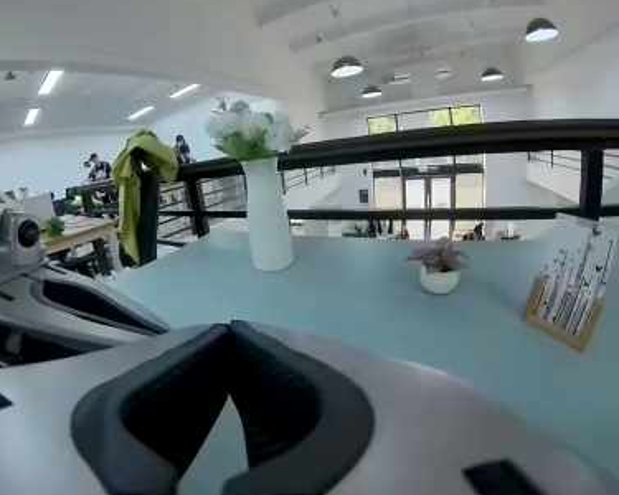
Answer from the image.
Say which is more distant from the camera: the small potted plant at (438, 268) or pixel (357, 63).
pixel (357, 63)
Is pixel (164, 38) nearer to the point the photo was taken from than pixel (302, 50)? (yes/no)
yes
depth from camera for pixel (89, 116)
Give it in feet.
about 11.5 feet
